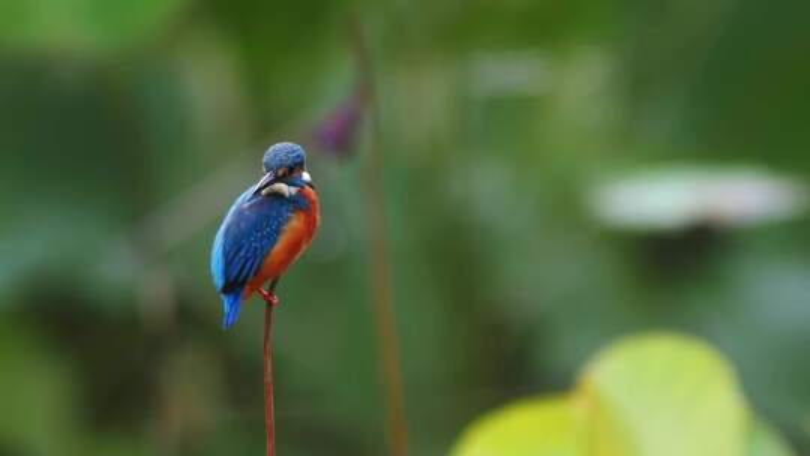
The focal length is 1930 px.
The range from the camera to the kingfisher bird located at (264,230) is 106 centimetres.
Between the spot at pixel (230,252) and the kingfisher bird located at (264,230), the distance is 2 centimetres.
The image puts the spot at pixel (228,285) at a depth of 105 centimetres.
